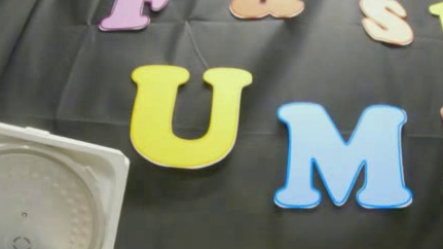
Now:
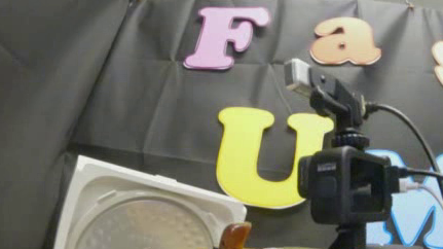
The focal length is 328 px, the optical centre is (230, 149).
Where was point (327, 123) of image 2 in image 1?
[245, 77]
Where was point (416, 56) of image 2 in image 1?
[343, 9]
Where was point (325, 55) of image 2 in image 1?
[245, 9]
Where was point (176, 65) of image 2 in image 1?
[92, 29]
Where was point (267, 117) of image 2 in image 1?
[182, 74]
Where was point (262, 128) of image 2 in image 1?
[177, 84]
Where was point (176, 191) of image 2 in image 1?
[49, 144]
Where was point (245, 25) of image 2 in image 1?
out of view
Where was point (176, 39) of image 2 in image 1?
[93, 4]
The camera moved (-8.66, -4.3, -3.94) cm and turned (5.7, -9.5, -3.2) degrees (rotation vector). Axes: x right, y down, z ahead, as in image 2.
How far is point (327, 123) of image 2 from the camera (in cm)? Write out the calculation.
In image 1: (245, 77)
Lens distortion: too large to triangulate
Depth by eye ≈ 95.0 cm
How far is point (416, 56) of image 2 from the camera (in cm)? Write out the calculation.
In image 1: (343, 9)
Lens distortion: too large to triangulate
Depth by eye ≈ 97.2 cm
